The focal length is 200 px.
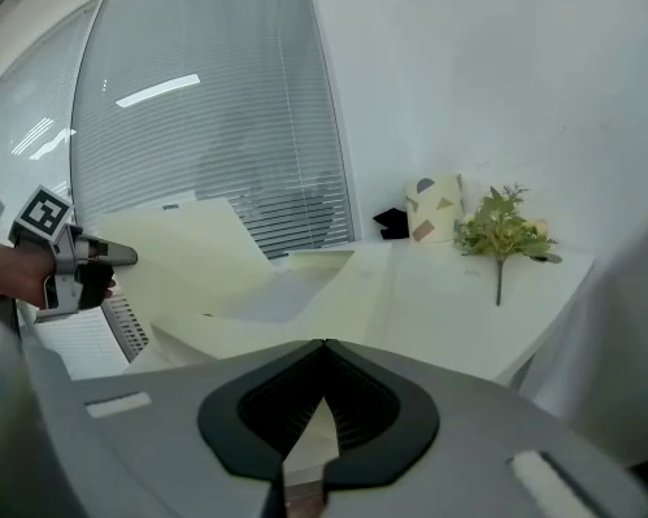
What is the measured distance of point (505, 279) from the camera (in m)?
0.239

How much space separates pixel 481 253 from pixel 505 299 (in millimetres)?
195

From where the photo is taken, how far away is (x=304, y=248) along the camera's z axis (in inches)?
28.00

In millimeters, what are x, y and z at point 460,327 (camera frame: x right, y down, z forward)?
(150, 78, 186)

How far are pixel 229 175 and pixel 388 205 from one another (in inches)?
22.81

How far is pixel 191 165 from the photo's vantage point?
558mm

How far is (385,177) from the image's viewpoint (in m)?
0.661

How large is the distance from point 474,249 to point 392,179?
41.9cm

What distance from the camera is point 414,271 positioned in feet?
1.174

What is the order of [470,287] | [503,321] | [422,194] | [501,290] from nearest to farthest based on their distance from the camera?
[503,321], [501,290], [470,287], [422,194]

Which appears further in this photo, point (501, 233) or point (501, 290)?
point (501, 233)

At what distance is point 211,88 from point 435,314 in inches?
35.62

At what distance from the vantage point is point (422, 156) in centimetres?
62.8

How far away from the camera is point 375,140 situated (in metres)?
0.623

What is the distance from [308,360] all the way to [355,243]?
2.032 ft

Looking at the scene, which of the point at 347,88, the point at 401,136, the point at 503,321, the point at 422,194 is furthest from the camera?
the point at 401,136

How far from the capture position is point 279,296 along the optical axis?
1.047 ft

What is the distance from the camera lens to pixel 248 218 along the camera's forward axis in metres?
0.645

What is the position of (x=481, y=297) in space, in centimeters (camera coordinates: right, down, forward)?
(21.3, 5.6, 22.2)

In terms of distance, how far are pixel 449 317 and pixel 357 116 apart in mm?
693

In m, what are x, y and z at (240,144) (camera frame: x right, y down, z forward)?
(-0.286, -0.386, 0.578)

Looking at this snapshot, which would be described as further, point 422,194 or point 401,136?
point 401,136

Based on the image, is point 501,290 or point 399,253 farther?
point 399,253
